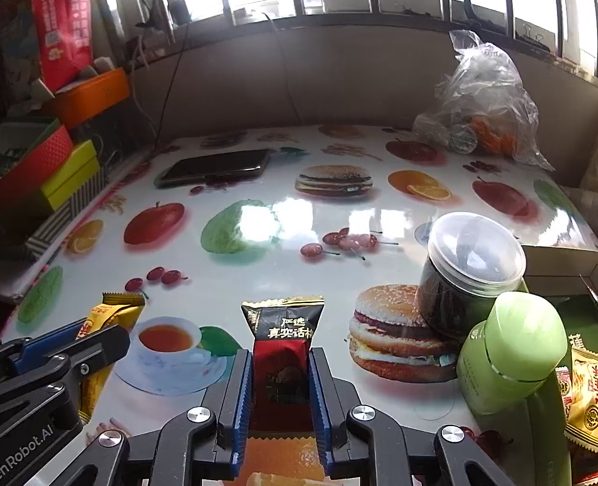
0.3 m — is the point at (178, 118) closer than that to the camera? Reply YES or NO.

NO.

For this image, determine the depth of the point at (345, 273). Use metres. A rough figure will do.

0.24 m.

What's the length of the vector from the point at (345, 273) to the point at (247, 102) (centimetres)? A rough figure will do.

46 cm.

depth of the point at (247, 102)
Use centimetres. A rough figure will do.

55 cm.

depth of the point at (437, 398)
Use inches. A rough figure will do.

6 in.

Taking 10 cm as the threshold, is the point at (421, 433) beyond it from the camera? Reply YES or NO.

NO.

